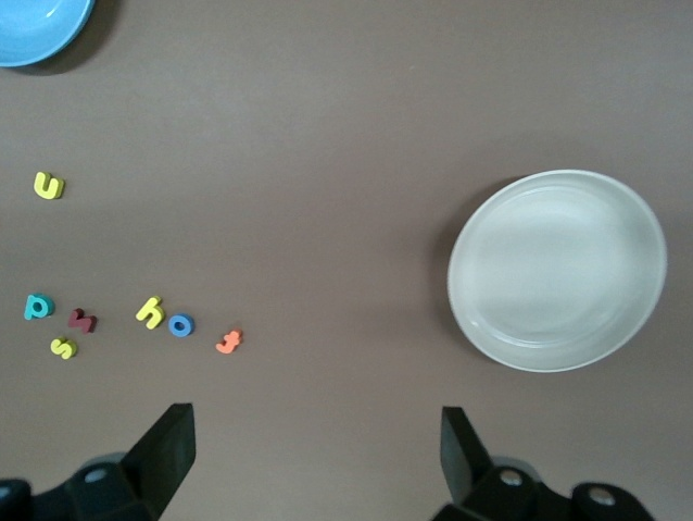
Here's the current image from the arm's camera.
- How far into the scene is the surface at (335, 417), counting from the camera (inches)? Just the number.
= 18.7
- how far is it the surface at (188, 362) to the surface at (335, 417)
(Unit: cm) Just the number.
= 17.7
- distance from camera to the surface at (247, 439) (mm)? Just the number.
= 492
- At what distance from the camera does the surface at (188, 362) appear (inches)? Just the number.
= 18.6
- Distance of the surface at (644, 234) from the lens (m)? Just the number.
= 0.383
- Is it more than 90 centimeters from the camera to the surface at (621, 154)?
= No
